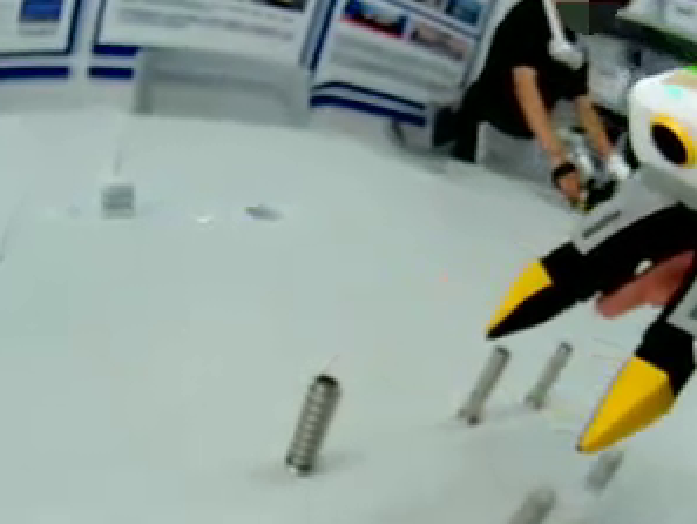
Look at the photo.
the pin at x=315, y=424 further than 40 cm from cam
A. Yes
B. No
B
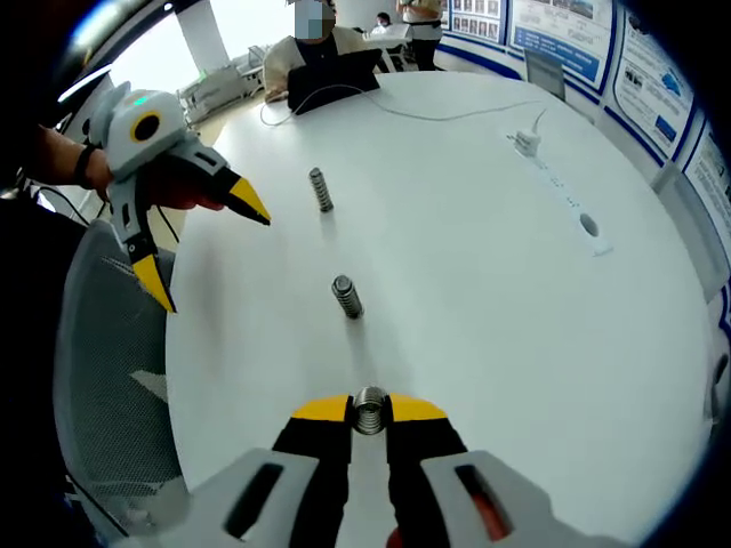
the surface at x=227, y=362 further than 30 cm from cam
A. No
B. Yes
A
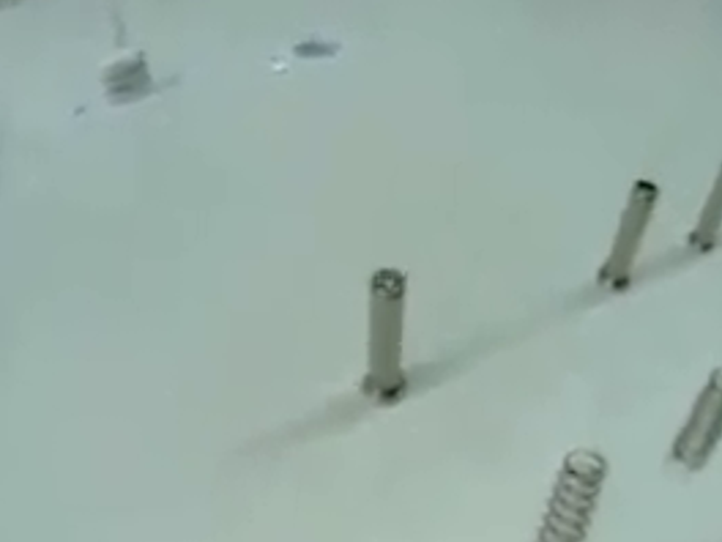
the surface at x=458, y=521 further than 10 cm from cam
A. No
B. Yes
B
